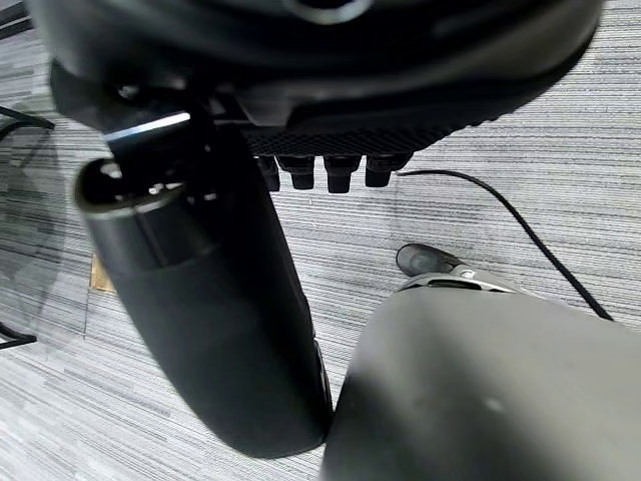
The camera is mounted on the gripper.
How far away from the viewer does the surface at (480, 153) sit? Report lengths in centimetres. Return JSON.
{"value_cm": 56.3}
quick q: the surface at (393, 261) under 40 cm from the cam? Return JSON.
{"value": false}
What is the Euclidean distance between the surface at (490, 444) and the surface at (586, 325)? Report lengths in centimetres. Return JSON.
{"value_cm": 7.6}
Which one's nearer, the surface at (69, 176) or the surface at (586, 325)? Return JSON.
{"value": "surface at (586, 325)"}
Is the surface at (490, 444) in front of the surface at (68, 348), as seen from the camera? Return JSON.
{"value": true}
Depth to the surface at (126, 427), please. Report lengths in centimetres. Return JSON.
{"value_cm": 83.6}
